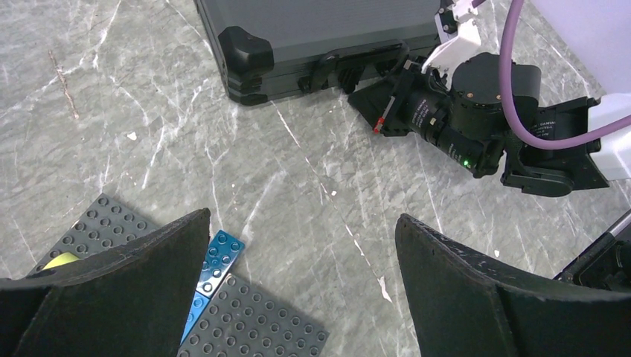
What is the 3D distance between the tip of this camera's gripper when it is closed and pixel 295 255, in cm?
24.7

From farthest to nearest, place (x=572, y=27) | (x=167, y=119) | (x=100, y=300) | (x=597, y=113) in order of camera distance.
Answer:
(x=572, y=27) → (x=167, y=119) → (x=597, y=113) → (x=100, y=300)

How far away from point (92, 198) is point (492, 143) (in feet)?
1.40

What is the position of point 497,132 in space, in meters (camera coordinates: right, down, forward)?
(0.169, -0.045, 0.294)

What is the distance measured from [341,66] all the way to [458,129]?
0.16 meters

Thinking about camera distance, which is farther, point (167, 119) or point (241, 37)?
point (167, 119)

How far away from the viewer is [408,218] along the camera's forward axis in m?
0.14

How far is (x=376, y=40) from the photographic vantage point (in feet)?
1.30

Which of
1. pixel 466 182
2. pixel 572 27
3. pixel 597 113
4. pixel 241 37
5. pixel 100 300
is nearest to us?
pixel 100 300

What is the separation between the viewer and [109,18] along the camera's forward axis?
43.2 centimetres

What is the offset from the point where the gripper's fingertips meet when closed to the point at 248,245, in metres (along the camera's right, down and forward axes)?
(-0.071, 0.059, 0.228)

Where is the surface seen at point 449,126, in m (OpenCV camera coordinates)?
(0.143, -0.057, 0.339)

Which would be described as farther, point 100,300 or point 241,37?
point 241,37

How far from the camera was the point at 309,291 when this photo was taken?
37.5cm

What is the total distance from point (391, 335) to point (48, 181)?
16.88 inches

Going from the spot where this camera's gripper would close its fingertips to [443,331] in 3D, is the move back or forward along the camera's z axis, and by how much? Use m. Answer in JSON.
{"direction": "back", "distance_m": 0.056}

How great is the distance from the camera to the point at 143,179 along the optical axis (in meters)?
0.38

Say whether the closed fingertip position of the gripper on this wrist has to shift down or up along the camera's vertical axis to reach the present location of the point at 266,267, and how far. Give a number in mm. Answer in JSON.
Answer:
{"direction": "down", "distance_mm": 83}

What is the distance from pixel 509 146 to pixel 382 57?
0.621ft

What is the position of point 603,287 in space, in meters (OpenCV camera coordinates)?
(0.413, 0.153, 0.454)

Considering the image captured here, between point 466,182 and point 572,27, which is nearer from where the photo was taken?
point 466,182

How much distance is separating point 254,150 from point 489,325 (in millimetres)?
373

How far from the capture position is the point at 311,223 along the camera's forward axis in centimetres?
40.2

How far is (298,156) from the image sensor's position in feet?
1.40

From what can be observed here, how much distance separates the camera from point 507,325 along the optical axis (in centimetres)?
6.2

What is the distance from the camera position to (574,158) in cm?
27.5

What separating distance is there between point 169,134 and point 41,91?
15.6 centimetres
